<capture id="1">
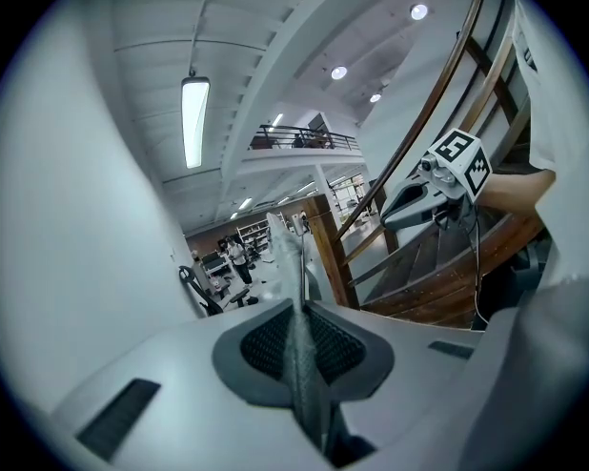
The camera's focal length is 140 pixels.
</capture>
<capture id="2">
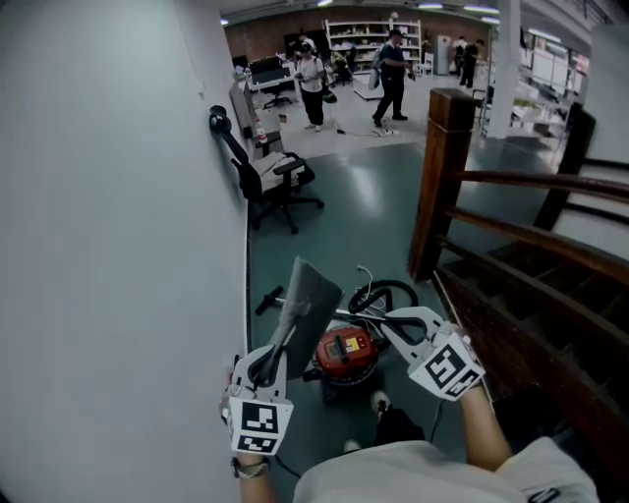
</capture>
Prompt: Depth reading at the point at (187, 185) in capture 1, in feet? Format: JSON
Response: {"estimate_ft": 7.1}

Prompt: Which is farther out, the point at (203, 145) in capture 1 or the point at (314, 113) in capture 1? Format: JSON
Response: {"estimate": "point at (314, 113) in capture 1"}

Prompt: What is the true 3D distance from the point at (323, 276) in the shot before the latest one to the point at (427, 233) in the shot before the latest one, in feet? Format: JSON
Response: {"estimate_ft": 7.2}

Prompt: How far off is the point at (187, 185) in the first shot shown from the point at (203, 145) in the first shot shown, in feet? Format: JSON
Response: {"estimate_ft": 3.1}

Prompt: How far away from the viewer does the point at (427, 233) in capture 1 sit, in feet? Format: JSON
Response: {"estimate_ft": 1.9}

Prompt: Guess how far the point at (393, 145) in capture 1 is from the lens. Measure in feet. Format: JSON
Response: {"estimate_ft": 4.9}

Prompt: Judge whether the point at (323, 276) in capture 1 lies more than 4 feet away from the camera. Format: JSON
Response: {"estimate": true}

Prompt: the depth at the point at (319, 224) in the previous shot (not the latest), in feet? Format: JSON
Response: {"estimate_ft": 3.6}

